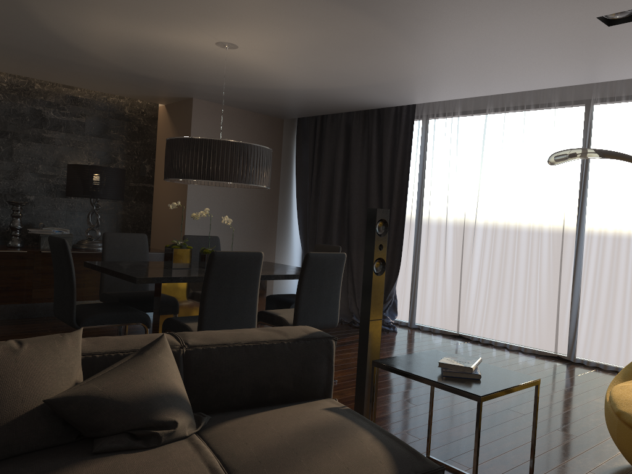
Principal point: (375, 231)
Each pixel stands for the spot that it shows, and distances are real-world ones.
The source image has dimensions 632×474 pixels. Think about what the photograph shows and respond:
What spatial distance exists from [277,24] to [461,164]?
287 cm

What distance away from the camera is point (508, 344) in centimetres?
554

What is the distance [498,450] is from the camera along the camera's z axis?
2.97m

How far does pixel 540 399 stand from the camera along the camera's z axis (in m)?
3.92

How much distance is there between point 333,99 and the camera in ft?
19.3

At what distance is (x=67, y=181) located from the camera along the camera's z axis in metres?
5.98

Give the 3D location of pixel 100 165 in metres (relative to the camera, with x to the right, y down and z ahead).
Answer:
(-3.30, -0.80, 6.51)

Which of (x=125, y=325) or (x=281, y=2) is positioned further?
(x=125, y=325)

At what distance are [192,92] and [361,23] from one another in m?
3.08

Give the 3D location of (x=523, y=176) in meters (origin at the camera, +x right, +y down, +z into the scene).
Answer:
(1.48, -0.55, 5.44)

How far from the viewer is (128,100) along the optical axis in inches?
263

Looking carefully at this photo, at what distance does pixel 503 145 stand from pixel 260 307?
9.65ft

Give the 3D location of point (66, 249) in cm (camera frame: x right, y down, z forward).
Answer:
(-192, 11, 338)

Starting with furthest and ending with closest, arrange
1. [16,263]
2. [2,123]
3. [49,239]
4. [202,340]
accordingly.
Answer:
[2,123] > [16,263] > [49,239] > [202,340]

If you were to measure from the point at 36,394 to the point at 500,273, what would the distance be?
4.62 meters

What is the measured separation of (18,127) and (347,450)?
19.3ft

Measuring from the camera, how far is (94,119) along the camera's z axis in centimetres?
644

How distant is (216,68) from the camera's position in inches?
195

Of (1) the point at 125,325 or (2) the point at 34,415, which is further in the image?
(1) the point at 125,325

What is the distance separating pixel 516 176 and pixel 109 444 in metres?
4.68

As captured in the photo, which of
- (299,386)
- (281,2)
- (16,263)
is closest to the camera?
(299,386)

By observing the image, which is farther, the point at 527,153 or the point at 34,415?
the point at 527,153

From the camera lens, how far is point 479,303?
18.9ft
